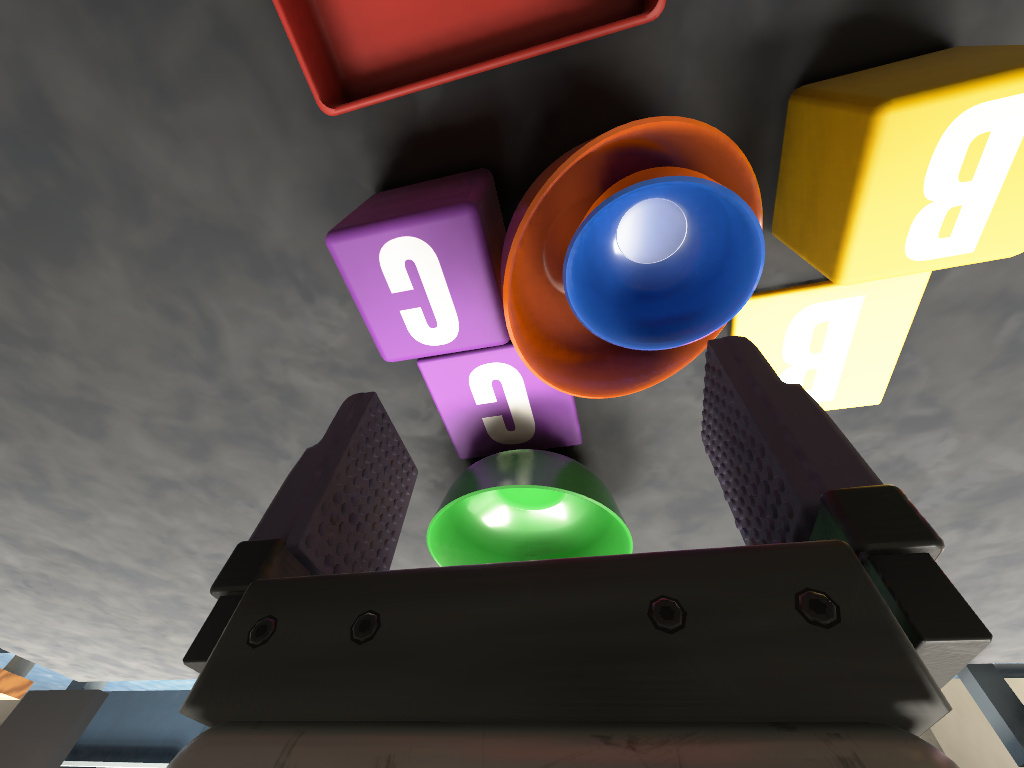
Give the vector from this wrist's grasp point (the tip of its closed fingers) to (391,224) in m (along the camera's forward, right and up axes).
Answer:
(0.037, -0.057, 0.073)

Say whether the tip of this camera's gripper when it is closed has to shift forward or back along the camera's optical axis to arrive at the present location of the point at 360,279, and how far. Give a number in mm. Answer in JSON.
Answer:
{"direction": "forward", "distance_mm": 51}

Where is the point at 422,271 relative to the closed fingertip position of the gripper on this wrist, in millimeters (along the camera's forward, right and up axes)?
(47, -47, 57)

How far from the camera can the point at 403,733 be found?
52 millimetres

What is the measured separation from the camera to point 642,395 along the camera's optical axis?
0.297 meters

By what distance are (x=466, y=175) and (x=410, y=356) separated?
91 mm

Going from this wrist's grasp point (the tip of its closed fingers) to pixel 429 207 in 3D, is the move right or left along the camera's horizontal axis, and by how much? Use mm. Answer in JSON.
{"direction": "left", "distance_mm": 42}

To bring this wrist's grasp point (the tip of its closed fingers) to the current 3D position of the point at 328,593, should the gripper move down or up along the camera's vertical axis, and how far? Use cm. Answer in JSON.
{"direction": "down", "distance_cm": 2.5}

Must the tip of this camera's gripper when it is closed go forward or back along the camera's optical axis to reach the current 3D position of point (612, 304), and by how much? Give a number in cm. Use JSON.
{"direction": "forward", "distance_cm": 8.6}

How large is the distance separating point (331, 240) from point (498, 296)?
72mm

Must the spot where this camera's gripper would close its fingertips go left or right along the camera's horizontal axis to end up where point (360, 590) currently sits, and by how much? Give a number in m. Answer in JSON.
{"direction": "left", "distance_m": 0.033}

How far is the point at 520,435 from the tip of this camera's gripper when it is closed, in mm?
192

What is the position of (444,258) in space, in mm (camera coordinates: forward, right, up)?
(174, -28, 52)

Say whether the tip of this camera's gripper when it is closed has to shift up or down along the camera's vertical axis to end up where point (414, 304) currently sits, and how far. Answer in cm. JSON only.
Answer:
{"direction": "up", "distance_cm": 4.5}

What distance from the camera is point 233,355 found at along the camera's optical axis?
29.7 centimetres

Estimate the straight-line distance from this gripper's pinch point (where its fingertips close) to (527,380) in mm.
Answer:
157

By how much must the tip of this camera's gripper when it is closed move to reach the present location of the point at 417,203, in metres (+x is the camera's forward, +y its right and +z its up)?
(0.046, -0.049, 0.085)

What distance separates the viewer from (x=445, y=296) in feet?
0.606

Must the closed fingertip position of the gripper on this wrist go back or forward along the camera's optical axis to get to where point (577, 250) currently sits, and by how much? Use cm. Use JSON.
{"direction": "forward", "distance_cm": 5.8}

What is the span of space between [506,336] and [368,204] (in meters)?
0.090
